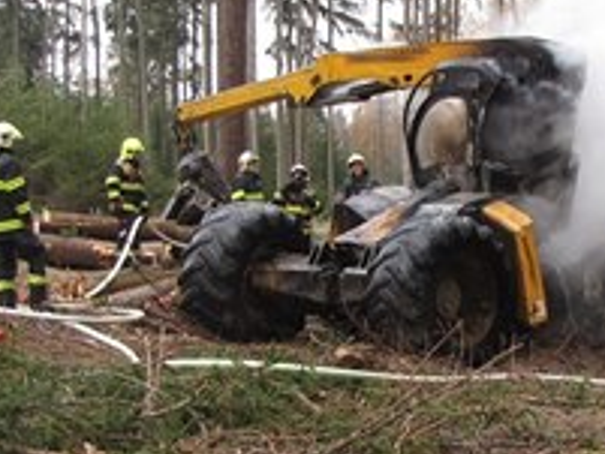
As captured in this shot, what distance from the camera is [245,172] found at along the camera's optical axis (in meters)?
17.4

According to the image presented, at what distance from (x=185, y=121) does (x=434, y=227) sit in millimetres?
4857

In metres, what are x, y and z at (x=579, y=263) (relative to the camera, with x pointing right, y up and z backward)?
(2.57, -0.33, -12.34)

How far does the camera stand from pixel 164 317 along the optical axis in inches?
471

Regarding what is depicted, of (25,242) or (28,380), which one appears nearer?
(28,380)

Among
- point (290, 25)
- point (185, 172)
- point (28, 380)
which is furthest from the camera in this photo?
point (290, 25)

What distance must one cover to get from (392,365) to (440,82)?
3.03 metres

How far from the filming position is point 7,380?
7.63 meters

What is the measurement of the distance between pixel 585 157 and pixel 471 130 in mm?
1420

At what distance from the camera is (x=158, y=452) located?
6.68m

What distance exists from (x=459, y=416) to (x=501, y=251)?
3660mm

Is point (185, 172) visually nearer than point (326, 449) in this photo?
No

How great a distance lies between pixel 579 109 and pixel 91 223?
6773mm

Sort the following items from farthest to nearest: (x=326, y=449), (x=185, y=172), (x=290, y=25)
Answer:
(x=290, y=25) → (x=185, y=172) → (x=326, y=449)

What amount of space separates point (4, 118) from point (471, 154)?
21.3m

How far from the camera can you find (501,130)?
11.4 metres

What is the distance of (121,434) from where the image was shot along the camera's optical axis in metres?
6.96

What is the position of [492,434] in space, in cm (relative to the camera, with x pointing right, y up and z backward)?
(99, -108, -702)

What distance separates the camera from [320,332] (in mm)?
11852

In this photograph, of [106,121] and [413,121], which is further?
[106,121]

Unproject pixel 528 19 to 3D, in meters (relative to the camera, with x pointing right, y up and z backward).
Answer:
(2.25, 2.07, -13.21)

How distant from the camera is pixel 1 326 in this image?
9.98 m

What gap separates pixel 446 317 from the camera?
33.8 ft
